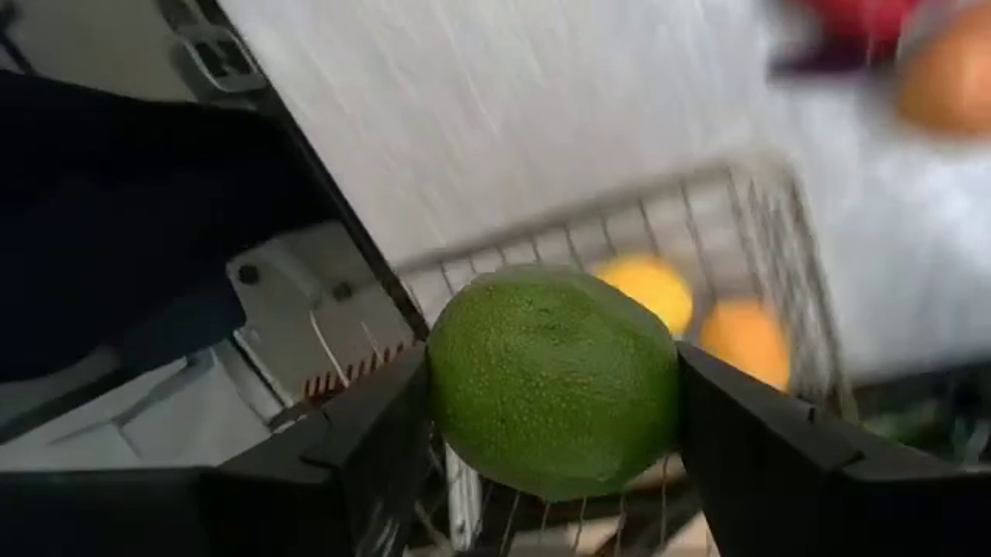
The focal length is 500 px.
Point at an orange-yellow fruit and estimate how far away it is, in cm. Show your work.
Position in the image: (745, 341)
Opposite edges: (710, 314), (789, 357)
Apparent size = sqrt((789 - 710)^2 + (357 - 314)^2) = 90 px
True size: about 5.7 cm
Distance from the camera = focal length * true size / apparent size = 500 * 5.7 / 90 = 31.7 cm
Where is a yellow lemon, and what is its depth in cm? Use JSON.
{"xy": [638, 276], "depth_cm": 32.2}
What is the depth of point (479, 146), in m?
0.370
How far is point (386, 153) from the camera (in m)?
0.401
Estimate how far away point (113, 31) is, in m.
1.372
